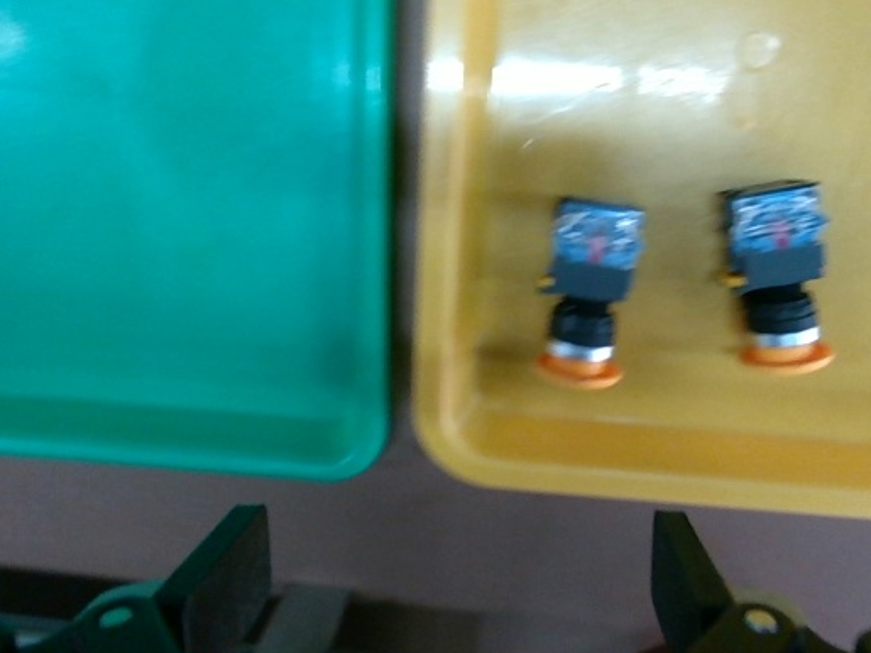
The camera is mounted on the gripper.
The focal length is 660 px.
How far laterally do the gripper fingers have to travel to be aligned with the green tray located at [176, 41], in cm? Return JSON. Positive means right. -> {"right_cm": -13.2}
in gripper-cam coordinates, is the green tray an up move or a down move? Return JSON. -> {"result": "up"}
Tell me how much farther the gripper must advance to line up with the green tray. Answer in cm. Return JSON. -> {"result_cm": 13.6}
